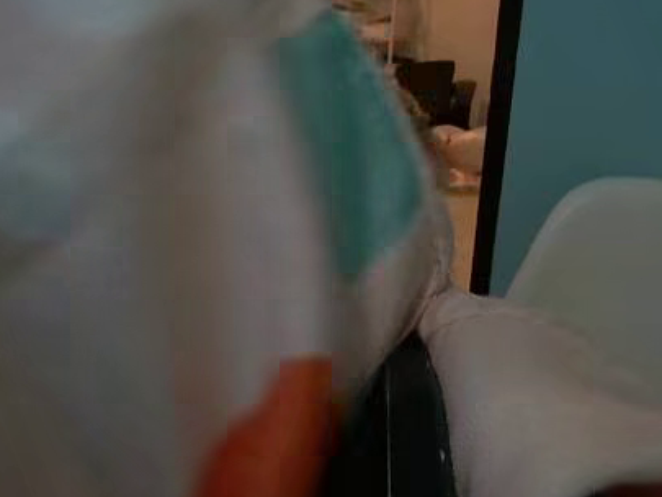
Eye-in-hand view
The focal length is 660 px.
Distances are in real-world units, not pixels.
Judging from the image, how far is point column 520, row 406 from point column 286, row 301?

2.9 centimetres

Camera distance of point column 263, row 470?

6.7 centimetres

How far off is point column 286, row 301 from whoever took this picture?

7.8 centimetres

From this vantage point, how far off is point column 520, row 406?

7.0 centimetres

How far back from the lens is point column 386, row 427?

7.2 centimetres

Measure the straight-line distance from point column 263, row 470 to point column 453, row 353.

2.8 centimetres

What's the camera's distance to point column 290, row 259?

8.0 centimetres

